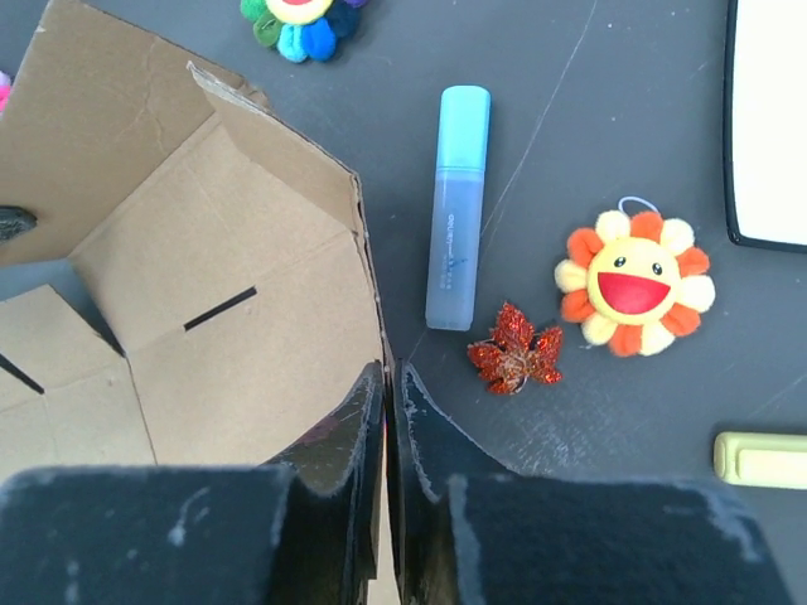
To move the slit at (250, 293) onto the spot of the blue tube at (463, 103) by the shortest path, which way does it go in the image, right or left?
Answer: right
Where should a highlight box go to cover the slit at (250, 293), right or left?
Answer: left
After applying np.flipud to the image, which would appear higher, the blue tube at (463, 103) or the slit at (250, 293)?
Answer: the slit
